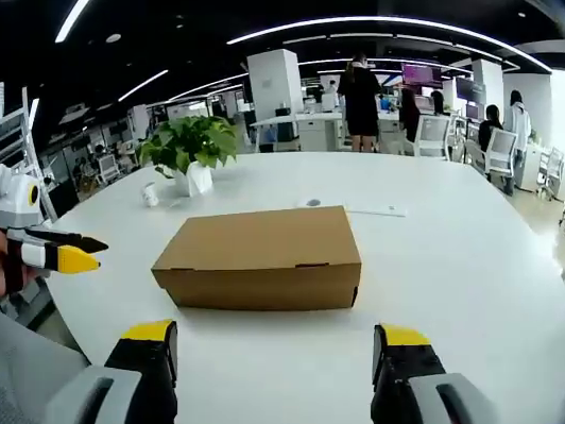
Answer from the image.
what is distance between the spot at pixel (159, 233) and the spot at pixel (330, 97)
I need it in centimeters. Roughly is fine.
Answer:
558
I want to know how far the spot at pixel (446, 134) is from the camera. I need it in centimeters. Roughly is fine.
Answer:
199
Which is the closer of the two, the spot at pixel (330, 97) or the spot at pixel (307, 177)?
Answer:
spot at pixel (307, 177)
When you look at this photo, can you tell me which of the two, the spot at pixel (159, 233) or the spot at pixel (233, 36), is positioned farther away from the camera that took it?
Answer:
spot at pixel (233, 36)
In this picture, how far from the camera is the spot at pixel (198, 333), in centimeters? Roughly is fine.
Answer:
28
